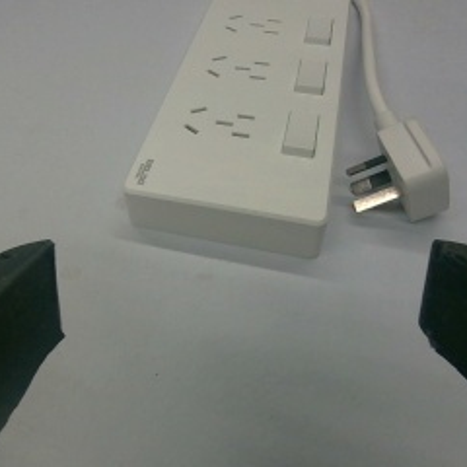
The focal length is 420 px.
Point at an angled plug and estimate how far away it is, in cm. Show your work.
Position in the image: (413, 179)
Endpoints: (381, 130), (411, 221)
Apparent size = sqrt((411 - 381)^2 + (221 - 130)^2) = 96 px
Physical size ≈ 4.1 cm
Depth = focal length * physical size / apparent size = 420 * 4.1 / 96 = 17.9 cm
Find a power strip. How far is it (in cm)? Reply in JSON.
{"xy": [230, 179], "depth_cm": 17.8}
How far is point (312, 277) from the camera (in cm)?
17.6
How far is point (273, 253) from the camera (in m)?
0.18
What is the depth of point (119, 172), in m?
0.22
